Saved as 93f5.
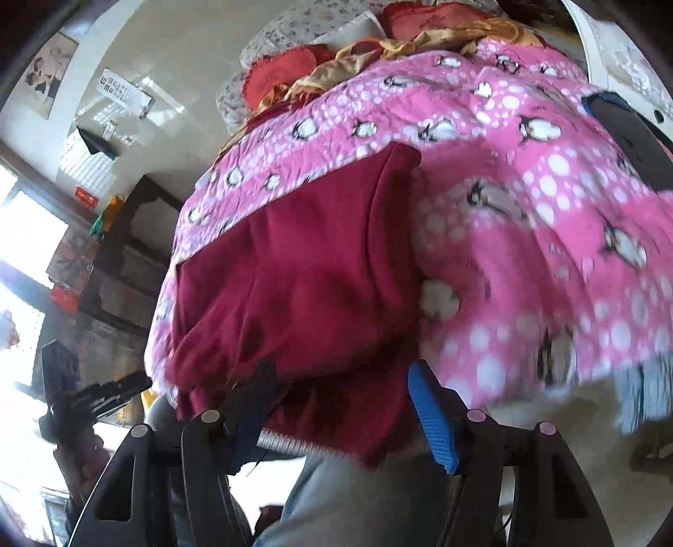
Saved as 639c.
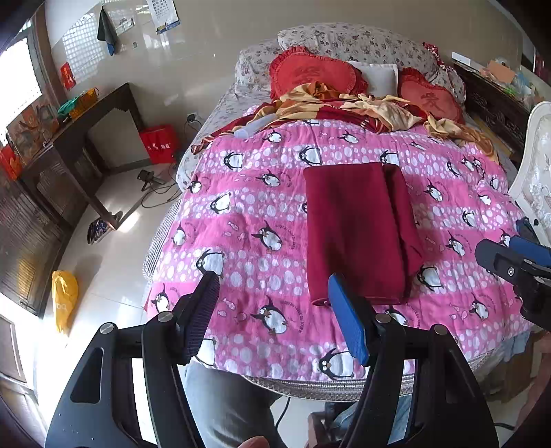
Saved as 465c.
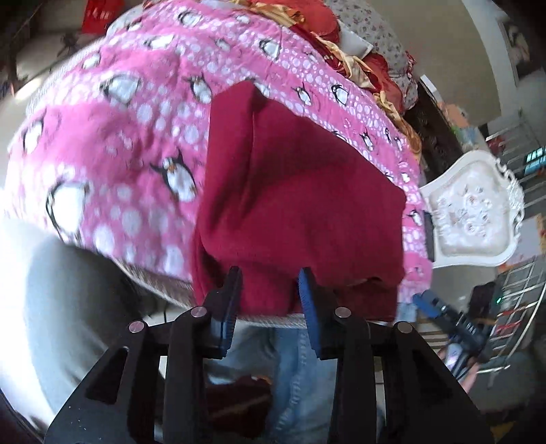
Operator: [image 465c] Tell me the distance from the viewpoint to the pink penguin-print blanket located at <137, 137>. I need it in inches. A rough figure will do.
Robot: The camera is separated from the pink penguin-print blanket located at <137, 137> by 6 inches.
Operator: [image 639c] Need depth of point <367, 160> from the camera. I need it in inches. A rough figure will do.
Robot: The z-distance from the camera to point <367, 160> is 17 inches.
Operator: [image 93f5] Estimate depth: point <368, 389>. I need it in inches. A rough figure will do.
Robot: Looking through the camera, point <368, 389> is about 7 inches away.
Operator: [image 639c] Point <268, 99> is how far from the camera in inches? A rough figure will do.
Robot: The depth of point <268, 99> is 34 inches.
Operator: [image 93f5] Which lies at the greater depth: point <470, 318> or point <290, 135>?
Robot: Of the two, point <470, 318> and point <290, 135>, the farther is point <290, 135>.
